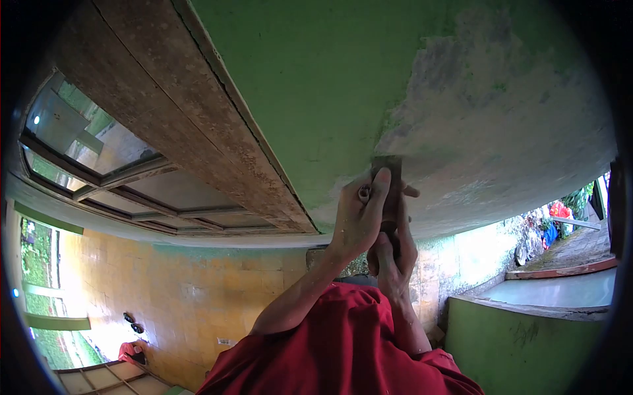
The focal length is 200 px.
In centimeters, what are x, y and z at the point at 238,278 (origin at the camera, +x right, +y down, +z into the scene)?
(-67.8, 63.9, 164.5)

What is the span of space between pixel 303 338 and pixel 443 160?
1.093 feet

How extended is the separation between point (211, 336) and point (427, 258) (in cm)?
216.7

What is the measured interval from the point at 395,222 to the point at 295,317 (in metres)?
0.221

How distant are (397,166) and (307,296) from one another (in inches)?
8.67

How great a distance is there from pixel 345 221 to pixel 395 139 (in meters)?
0.112

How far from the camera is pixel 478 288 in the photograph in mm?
1387

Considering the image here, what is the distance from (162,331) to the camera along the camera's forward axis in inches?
55.92

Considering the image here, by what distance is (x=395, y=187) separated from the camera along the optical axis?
9.26 inches

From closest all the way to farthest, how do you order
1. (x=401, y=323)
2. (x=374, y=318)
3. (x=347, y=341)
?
(x=347, y=341), (x=401, y=323), (x=374, y=318)

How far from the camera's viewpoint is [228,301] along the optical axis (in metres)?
1.586

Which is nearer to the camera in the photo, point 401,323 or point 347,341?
point 347,341

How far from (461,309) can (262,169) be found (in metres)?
1.804

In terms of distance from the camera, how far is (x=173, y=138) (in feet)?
0.534

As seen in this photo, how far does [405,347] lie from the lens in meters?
0.302

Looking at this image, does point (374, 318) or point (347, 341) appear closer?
point (347, 341)

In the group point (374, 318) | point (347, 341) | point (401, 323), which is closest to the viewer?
point (347, 341)

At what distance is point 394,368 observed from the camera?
0.645 feet

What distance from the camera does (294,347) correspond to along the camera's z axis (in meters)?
0.249

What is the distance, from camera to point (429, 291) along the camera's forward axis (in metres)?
1.466

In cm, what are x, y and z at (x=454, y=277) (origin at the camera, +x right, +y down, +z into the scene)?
(130.0, 65.7, 147.4)

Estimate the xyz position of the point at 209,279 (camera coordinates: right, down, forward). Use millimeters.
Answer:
(-981, 679, 1631)
